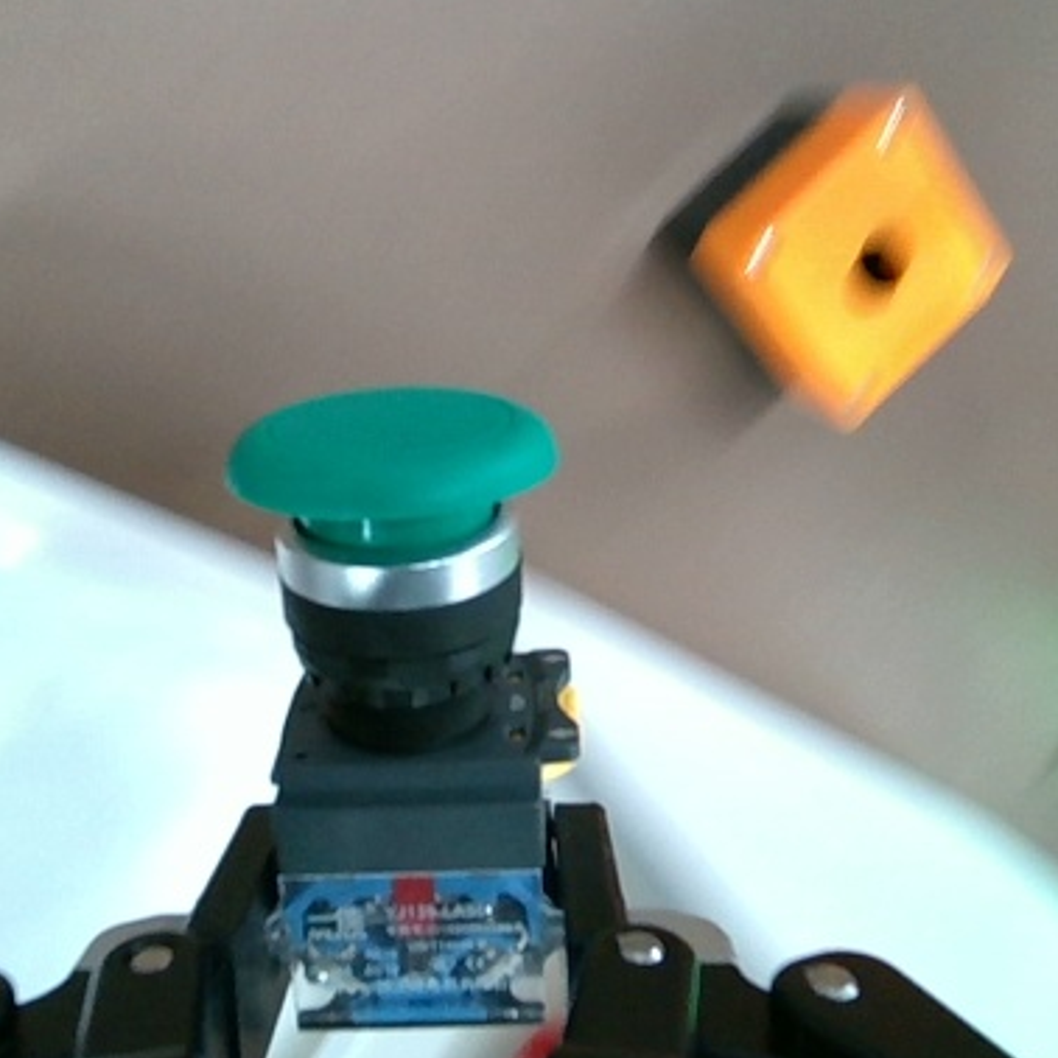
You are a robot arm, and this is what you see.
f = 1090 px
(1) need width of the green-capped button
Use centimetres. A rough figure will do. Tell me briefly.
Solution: Roughly 4 centimetres.
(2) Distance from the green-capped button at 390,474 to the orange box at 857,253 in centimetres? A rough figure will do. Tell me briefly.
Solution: Around 28 centimetres, point to point.
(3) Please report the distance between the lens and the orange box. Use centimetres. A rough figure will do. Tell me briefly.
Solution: Its depth is about 36 centimetres.
